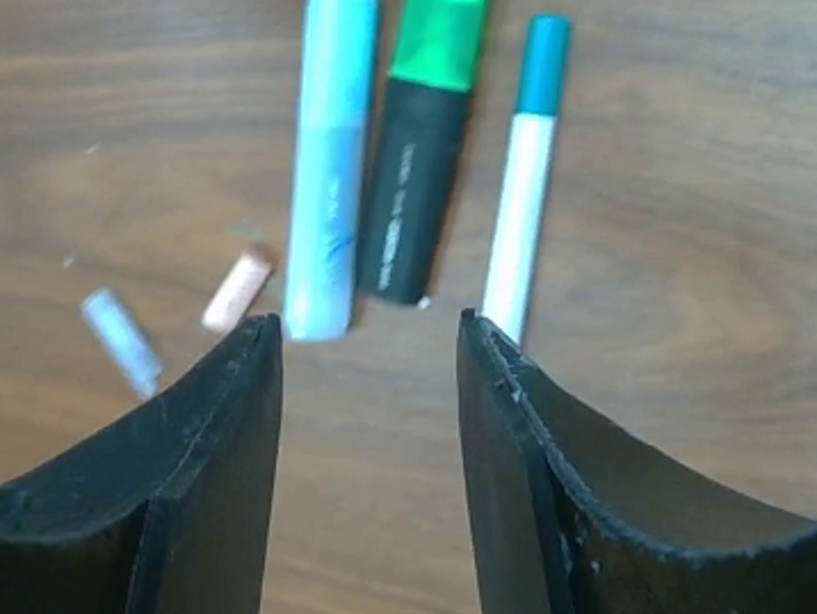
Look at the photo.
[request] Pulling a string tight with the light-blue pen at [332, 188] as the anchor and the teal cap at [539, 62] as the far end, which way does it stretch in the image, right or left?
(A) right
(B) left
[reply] A
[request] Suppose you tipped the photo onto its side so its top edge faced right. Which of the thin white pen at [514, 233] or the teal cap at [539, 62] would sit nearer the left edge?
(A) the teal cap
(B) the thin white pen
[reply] B
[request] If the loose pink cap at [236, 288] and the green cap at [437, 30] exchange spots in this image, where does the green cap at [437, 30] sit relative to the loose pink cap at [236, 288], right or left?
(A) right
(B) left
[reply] B
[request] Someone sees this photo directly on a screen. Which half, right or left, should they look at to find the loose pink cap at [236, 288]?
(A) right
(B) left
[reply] B
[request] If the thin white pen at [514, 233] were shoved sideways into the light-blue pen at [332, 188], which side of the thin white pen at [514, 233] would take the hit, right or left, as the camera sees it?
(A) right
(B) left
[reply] B
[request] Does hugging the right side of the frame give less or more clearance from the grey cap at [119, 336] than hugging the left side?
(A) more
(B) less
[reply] A
